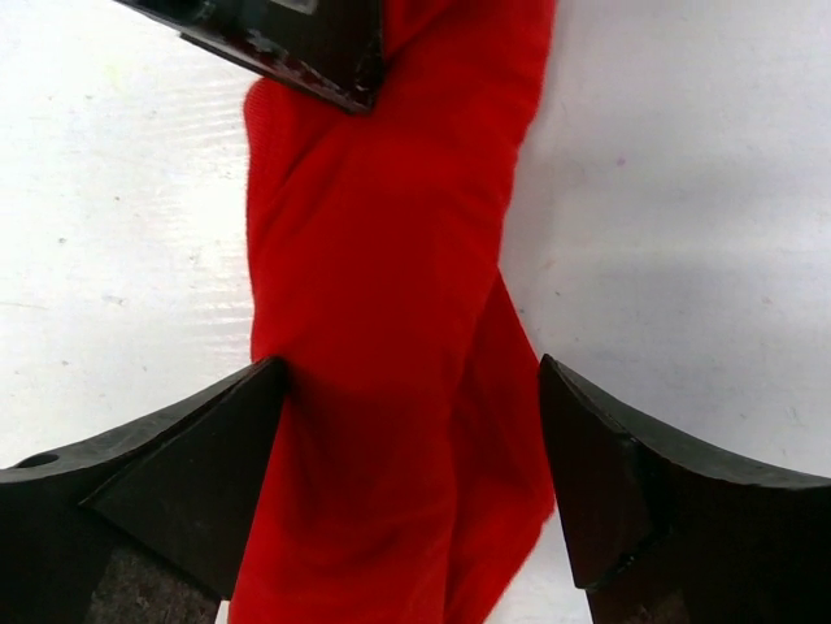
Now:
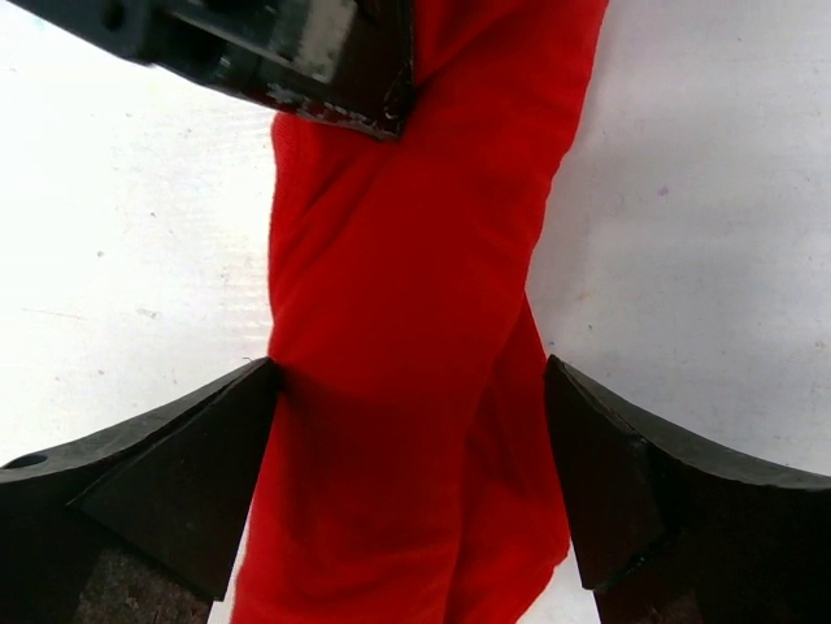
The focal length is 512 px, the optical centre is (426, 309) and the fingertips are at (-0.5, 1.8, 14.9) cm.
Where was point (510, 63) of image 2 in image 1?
[475, 33]
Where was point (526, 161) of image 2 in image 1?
[494, 131]
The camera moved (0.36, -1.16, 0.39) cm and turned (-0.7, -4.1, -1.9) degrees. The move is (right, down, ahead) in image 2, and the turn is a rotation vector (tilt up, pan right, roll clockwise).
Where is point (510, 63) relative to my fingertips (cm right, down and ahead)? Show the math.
Match in image 1: (475, 33)
Lens distortion: small
Corrected for the turn = (475, 33) rotated by (0.7, 4.1, 1.9) degrees = (522, 24)
Disparity in y = 24 − 63 = -39 px
Pixels from centre = 24 − 309 = -285 px
Depth = (focal length × move down − pixels from centre × move ahead) / disparity = (512 × (-1.16) − (-285) × 0.39) / (-39) = (-593.92 − (-111.15)) / (-39) = -482.77 / (-39) = 12.4 cm
Right of the camera = (x − centre x) × depth / focal length = (510 − 426) × 12.4 / 512 = 2.0 cm
Down from the camera = (y − centre y) × depth / focal length = (63 − 309) × 12.4 / 512 = -6.0 cm
Offset = (right, down, depth) − fingertips = (2.0, -6.0, 12.4) − (-0.5, 1.8, 14.9) = (2.5, -7.8, -2.5) cm
Would the fingertips close on that exact spot? no
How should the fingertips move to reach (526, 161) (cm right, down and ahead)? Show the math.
Match in image 1: (494, 131)
Lens distortion: small
Corrected for the turn = (494, 131) rotated by (0.7, 4.1, 1.9) degrees = (538, 125)
Disparity in y = 125 − 161 = -36 px
Pixels from centre = 125 − 309 = -184 px
Depth = (focal length × move down − pixels from centre × move ahead) / disparity = (512 × (-1.16) − (-184) × 0.39) / (-36) = (-593.92 − (-71.76)) / (-36) = -522.16 / (-36) = 14.5 cm
Right of the camera = (x − centre x) × depth / focal length = (526 − 426) × 14.5 / 512 = 2.8 cm
Down from the camera = (y − centre y) × depth / focal length = (161 − 309) × 14.5 / 512 = -4.2 cm
Offset = (right, down, depth) − fingertips = (2.8, -4.2, 14.5) − (-0.5, 1.8, 14.9) = (3.3, -6.0, -0.4) cm
Would the fingertips close on that exact spot? no
